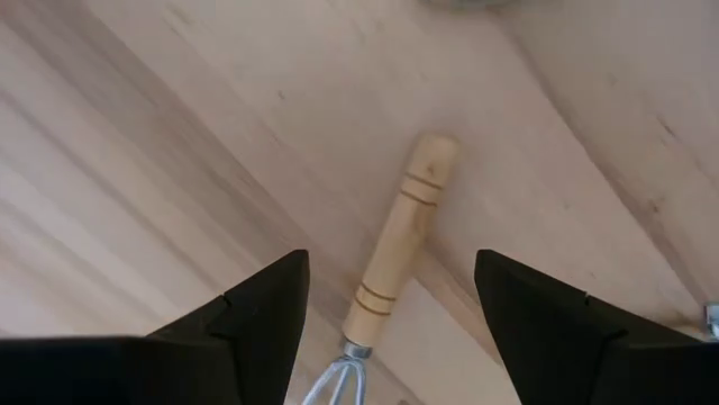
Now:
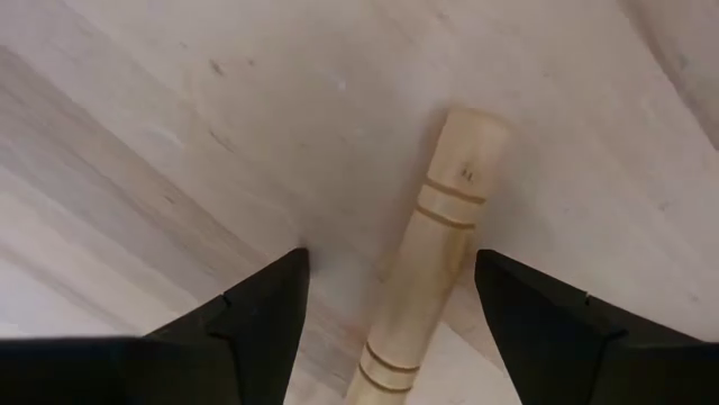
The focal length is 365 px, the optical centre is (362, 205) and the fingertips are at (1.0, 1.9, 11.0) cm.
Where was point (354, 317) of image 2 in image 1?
[351, 269]
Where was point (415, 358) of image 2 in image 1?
[394, 291]
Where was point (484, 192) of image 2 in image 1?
[442, 183]
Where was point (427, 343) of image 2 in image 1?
[402, 283]
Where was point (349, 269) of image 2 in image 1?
[350, 232]
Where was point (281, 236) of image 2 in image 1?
[309, 207]
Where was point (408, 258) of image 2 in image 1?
[392, 223]
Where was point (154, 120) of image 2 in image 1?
[240, 127]
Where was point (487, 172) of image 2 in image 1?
[444, 170]
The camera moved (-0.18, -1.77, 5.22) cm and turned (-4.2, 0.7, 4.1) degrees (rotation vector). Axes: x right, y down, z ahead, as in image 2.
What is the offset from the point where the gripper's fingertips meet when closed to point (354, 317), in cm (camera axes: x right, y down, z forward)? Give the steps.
Match in image 1: (351, 269)
Lens distortion: small
With the camera's turn undone = (351, 269) rotated by (4.2, -0.7, -4.1) degrees = (350, 243)
Disparity in y = 243 − 317 = -74 px
Pixels from centre = 243 − 205 = 38 px
Depth = (focal length × move down − pixels from centre × move ahead) / disparity = (365 × (-1.77) − 38 × 5.22) / (-74) = (-646.05 − 198.36) / (-74) = -844.41 / (-74) = 11.4 cm
Right of the camera = (x − centre x) × depth / focal length = (354 − 362) × 11.4 / 365 = -0.2 cm
Down from the camera = (y − centre y) × depth / focal length = (317 − 205) × 11.4 / 365 = 3.5 cm
Offset = (right, down, depth) − fingertips = (-0.2, 3.5, 11.4) − (1.0, 1.9, 11.0) = (-1.2, 1.6, 0.4) cm
If I closed now, would that point be between the fingertips? maybe
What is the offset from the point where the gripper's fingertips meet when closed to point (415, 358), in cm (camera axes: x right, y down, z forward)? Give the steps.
Match in image 1: (394, 291)
Lens distortion: small
With the camera's turn undone = (394, 291) rotated by (4.2, -0.7, -4.1) degrees = (394, 261)
Disparity in y = 261 − 358 = -97 px
Pixels from centre = 261 − 205 = 56 px
Depth = (focal length × move down − pixels from centre × move ahead) / disparity = (365 × (-1.77) − 56 × 5.22) / (-97) = (-646.05 − 292.32) / (-97) = -938.37 / (-97) = 9.7 cm
Right of the camera = (x − centre x) × depth / focal length = (415 − 362) × 9.7 / 365 = 1.4 cm
Down from the camera = (y − centre y) × depth / focal length = (358 − 205) × 9.7 / 365 = 4.1 cm
Offset = (right, down, depth) − fingertips = (1.4, 4.1, 9.7) − (1.0, 1.9, 11.0) = (0.4, 2.2, -1.3) cm
If I closed now, would that point be between the fingertips? maybe
